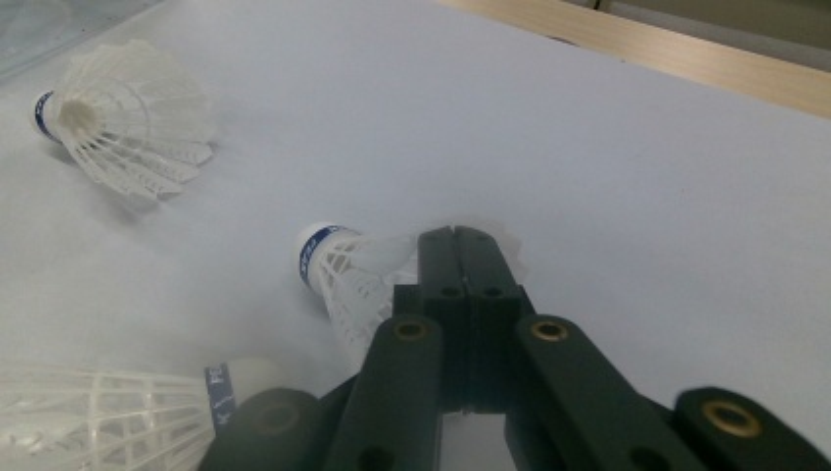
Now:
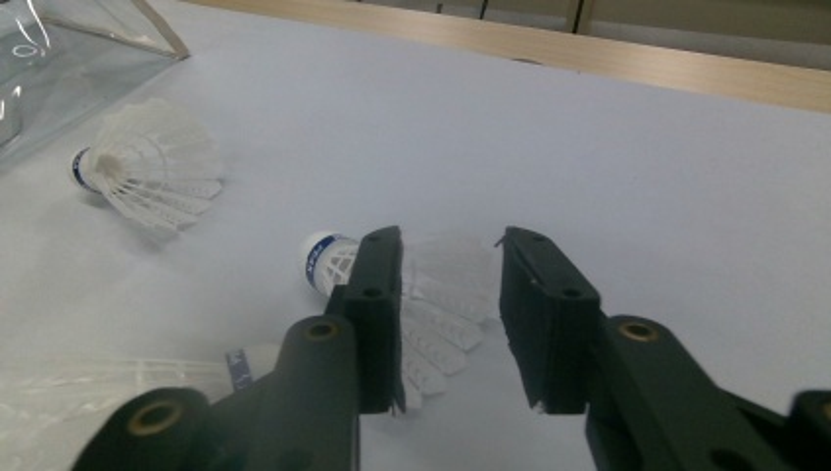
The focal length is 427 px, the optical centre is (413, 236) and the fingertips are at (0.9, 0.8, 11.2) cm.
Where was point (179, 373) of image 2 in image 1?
[144, 395]
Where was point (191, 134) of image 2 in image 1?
[180, 87]
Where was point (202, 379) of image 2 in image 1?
[174, 403]
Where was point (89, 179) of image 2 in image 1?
[53, 128]
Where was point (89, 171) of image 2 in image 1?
[53, 120]
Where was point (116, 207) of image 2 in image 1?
[83, 167]
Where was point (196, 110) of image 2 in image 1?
[188, 58]
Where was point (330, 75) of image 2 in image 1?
[342, 33]
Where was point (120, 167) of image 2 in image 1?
[93, 117]
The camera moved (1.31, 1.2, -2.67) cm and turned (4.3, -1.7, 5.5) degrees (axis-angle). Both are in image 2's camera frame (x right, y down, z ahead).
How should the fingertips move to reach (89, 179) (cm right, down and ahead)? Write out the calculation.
Same point in image 1: (53, 128)
Lens distortion: small
With the camera's turn undone = (53, 128) rotated by (-4.3, 1.7, -5.5) degrees = (72, 197)
Disparity in y = 197 - 179 = 18 px
Pixels from centre = 197 - 236 = -39 px
Depth = (focal length * move down - pixels from centre * move ahead) / disparity = (427 * 1.2 - (-39) * (-2.67)) / 18 = (512.4 - 104.13) / 18 = 408.27 / 18 = 22.7 cm
Right of the camera: about -17.5 cm
Down from the camera: about -3.0 cm
From the fingertips = (right, down, depth) - fingertips = (-17.5, -3.0, 22.7) - (0.9, 0.8, 11.2) = (-18.4, -3.8, 11.5) cm
If I closed now, would that point be between the fingertips? no
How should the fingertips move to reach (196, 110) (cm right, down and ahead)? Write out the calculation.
Same point in image 1: (188, 58)
Lens distortion: small
With the camera's turn undone = (188, 58) rotated by (-4.3, 1.7, -5.5) degrees = (196, 117)
Disparity in y = 117 - 110 = 7 px, too small to triangulate
Depth: about 29.4 cm
Right of the camera: about -15.1 cm
Down from the camera: about -8.7 cm
From the fingertips = (right, down, depth) - fingertips = (-15.1, -8.7, 29.4) - (0.9, 0.8, 11.2) = (-16.0, -9.5, 18.2) cm
If I closed now, would that point be between the fingertips? no
